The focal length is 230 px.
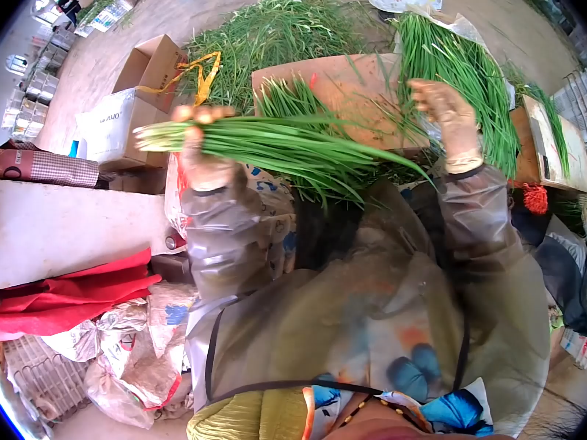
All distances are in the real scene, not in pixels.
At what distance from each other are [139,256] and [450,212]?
974 millimetres

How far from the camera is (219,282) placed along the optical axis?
31.3cm

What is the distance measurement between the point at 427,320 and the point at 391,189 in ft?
1.71

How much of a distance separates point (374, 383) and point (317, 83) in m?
0.74

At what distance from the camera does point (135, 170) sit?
0.97 m

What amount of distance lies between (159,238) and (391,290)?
0.92m

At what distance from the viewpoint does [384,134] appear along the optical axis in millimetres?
584

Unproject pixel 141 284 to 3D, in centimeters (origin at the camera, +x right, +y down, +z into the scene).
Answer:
(-61.5, 25.8, 73.4)

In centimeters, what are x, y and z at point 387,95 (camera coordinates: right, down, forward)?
(28.8, -38.6, 57.2)

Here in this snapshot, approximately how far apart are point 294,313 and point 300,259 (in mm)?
230

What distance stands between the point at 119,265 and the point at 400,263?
88.8 centimetres

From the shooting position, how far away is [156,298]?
33.42 inches

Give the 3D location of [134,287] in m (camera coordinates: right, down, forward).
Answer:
(-0.637, 0.265, 0.703)

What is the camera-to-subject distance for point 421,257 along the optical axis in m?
0.30

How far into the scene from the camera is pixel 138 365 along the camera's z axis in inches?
31.72

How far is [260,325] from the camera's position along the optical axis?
10.71 inches

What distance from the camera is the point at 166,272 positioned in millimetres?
1011

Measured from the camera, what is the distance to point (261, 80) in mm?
632
